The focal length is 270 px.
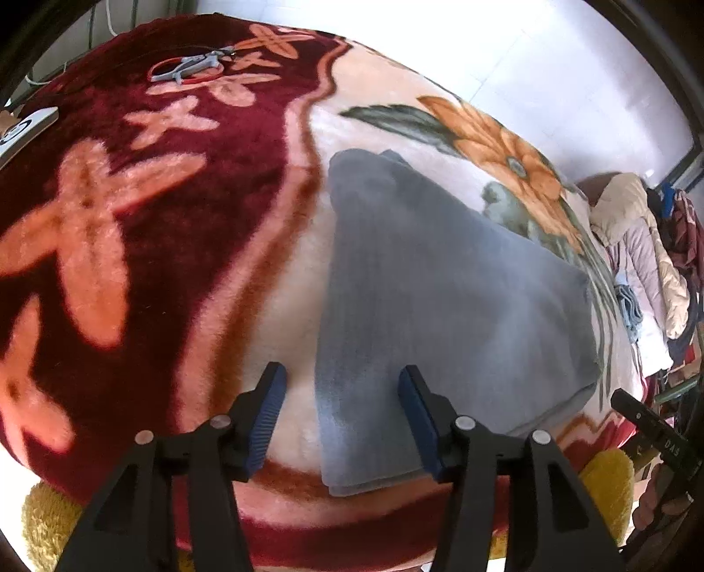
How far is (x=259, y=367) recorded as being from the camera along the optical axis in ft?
0.38

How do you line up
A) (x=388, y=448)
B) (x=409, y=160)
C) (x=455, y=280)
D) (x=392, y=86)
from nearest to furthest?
(x=388, y=448) < (x=455, y=280) < (x=409, y=160) < (x=392, y=86)

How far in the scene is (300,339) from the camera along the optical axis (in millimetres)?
128

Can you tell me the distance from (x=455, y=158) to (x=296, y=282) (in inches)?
11.88

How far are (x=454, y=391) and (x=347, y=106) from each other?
334 millimetres

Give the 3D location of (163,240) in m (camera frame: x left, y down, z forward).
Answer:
(0.096, -0.034, 0.122)

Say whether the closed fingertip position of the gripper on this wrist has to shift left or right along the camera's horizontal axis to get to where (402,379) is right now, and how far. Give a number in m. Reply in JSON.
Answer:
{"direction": "right", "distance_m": 0.027}

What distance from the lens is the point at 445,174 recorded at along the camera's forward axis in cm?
26.2

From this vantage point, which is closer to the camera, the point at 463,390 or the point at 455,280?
the point at 463,390

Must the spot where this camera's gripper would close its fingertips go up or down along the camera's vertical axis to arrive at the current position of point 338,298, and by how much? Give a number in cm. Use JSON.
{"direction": "up", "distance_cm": 3.6}

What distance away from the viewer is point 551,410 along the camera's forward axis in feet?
0.50

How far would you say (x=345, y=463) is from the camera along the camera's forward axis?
0.348 feet

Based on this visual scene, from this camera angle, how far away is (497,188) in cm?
30.7

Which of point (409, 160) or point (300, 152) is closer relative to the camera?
point (300, 152)

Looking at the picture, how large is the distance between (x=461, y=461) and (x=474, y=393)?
0.271 feet

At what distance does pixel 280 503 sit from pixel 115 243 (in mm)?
158

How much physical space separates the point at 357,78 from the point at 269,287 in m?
0.43

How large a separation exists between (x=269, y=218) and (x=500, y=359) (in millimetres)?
169

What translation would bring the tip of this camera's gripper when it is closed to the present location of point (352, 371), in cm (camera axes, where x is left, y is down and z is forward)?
(-0.5, -0.3, -1.0)

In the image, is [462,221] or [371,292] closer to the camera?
[371,292]

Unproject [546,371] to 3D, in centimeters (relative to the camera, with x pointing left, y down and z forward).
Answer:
(-16.2, 5.4, 16.3)

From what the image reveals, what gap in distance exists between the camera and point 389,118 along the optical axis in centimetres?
30.4

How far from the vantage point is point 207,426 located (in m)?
0.07

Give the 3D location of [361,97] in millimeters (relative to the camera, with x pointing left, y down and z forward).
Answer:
(-30, -304, 318)

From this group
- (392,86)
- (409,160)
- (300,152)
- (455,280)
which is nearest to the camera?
(455,280)

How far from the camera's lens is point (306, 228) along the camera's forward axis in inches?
6.17

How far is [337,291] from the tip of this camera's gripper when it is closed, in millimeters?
40
